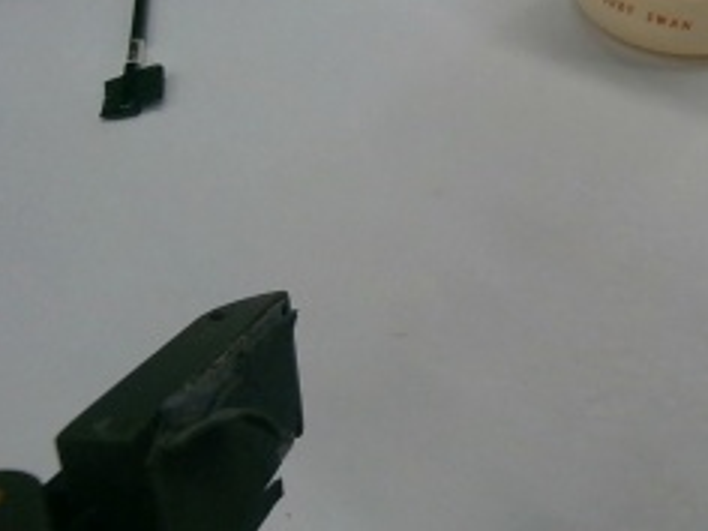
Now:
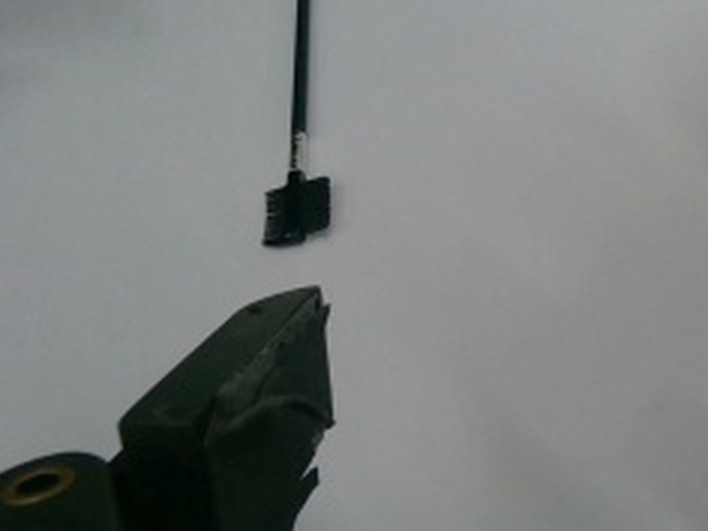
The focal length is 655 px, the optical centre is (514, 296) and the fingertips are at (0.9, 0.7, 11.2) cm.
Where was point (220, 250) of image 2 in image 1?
[60, 122]
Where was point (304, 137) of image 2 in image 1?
[142, 41]
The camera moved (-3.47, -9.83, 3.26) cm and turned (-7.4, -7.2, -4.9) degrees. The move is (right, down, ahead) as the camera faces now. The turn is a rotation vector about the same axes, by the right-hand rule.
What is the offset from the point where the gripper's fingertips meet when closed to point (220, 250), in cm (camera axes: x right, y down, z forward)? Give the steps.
In image 1: (60, 122)
Lens distortion: small
With the camera's turn undone = (60, 122) rotated by (7.4, 7.2, 4.9) degrees = (175, 10)
Disparity in y = 10 - 250 = -240 px
Pixels from centre = 10 - 296 = -286 px
Depth = (focal length * move down - pixels from centre * move ahead) / disparity = (655 * (-9.83) - (-286) * 3.26) / (-240) = (-6438.65 - (-932.36)) / (-240) = -5506.29 / (-240) = 22.9 cm
Right of the camera = (x - centre x) * depth / focal length = (220 - 514) * 22.9 / 655 = -10.3 cm
Down from the camera = (y - centre y) * depth / focal length = (250 - 296) * 22.9 / 655 = -1.6 cm
From the fingertips = (right, down, depth) - fingertips = (-10.3, -1.6, 22.9) - (0.9, 0.7, 11.2) = (-11.2, -2.3, 11.7) cm
If I closed now, would that point be between the fingertips? no
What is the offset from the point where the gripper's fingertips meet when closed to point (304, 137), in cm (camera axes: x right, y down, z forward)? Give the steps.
In image 1: (142, 41)
Lens distortion: small
With the camera's turn undone = (142, 41) rotated by (7.4, 7.2, 4.9) degrees = (251, -71)
Disparity in y = -71 - 137 = -208 px
Pixels from centre = -71 - 296 = -367 px
Depth = (focal length * move down - pixels from centre * move ahead) / disparity = (655 * (-9.83) - (-367) * 3.26) / (-208) = (-6438.65 - (-1196.42)) / (-208) = -5242.23 / (-208) = 25.2 cm
Right of the camera = (x - centre x) * depth / focal length = (304 - 514) * 25.2 / 655 = -8.1 cm
Down from the camera = (y - centre y) * depth / focal length = (137 - 296) * 25.2 / 655 = -6.1 cm
From the fingertips = (right, down, depth) - fingertips = (-8.1, -6.1, 25.2) - (0.9, 0.7, 11.2) = (-9.0, -6.8, 14.0) cm
If I closed now, would that point be between the fingertips? no
